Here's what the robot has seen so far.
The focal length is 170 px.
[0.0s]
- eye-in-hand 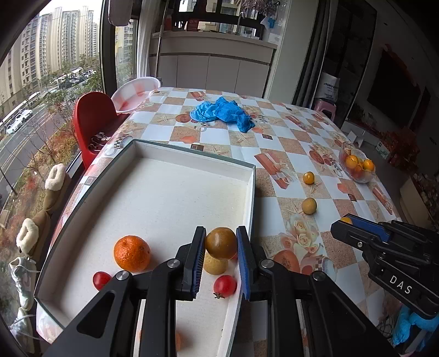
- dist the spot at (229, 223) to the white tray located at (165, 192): 3.9 in.
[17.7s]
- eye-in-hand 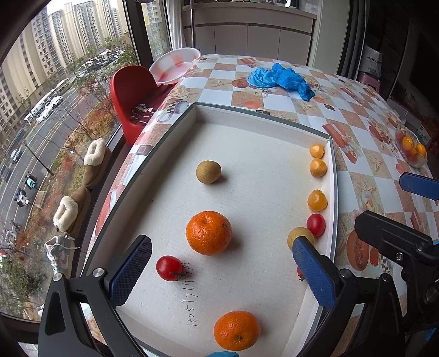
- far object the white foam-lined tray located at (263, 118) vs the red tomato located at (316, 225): The white foam-lined tray.
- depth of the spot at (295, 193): 7.3 in.
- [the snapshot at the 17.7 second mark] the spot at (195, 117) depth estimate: 9.9 in.
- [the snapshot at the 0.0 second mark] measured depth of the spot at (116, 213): 7.6 in.
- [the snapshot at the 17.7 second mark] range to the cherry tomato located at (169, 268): 4.9 in.
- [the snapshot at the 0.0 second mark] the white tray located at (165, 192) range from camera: 9.1 in.
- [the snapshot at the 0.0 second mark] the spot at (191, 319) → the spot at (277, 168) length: 11.1 in.
